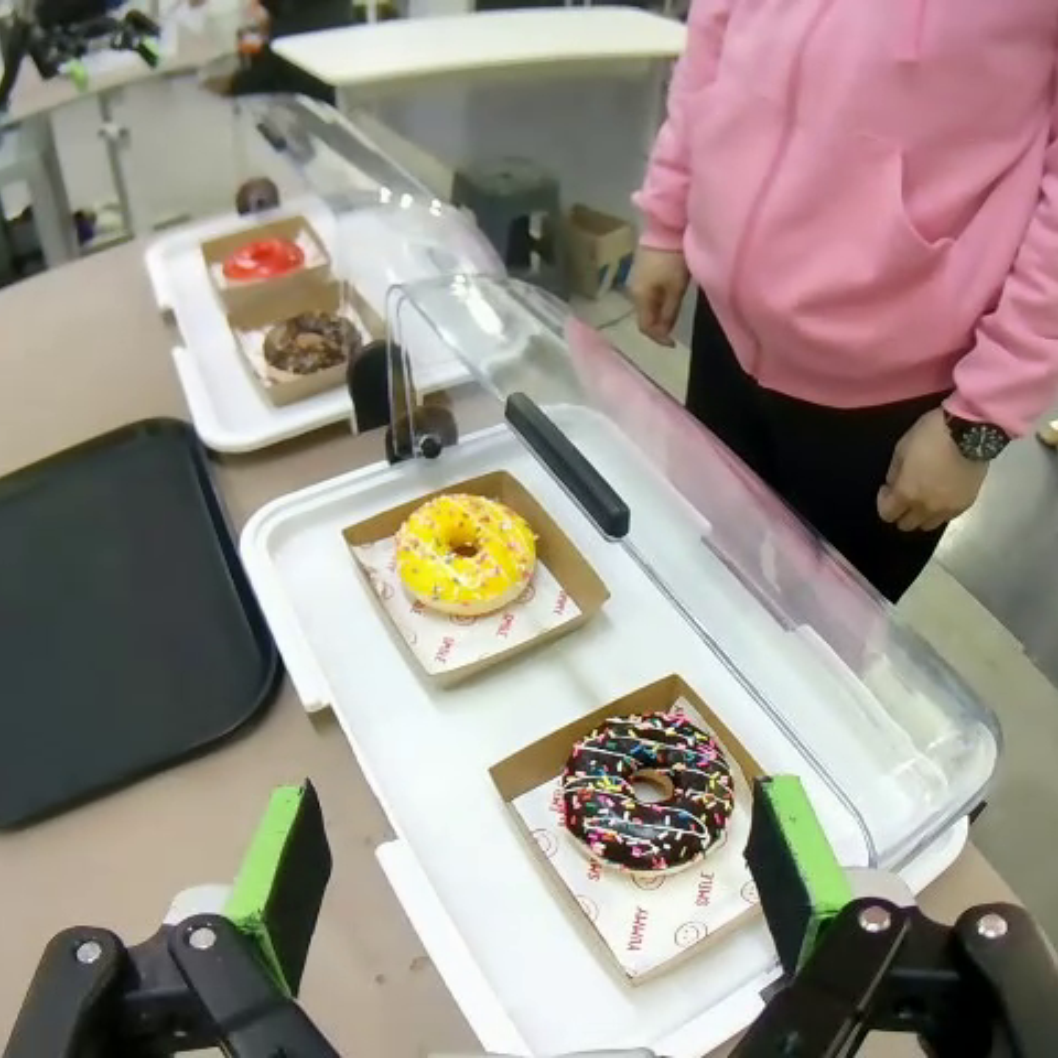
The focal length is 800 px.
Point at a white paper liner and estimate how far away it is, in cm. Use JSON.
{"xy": [653, 920], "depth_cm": 39.0}
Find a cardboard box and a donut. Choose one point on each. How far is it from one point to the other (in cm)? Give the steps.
Cardboard box: pixel (486, 640), depth ≈ 50.6 cm
Donut: pixel (657, 750), depth ≈ 42.1 cm
Offset in the image plane ≈ 11.4 cm
Depth offset = 50.6 − 42.1 = 8.5 cm
Distance = √(offset in the image plane² + depth offset²) = √(11.4² + 8.5²) = 14.2 cm
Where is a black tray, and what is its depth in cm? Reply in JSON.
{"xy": [104, 649], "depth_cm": 48.2}
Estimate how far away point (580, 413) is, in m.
0.445
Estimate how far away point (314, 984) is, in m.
0.355
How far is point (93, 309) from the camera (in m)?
0.785
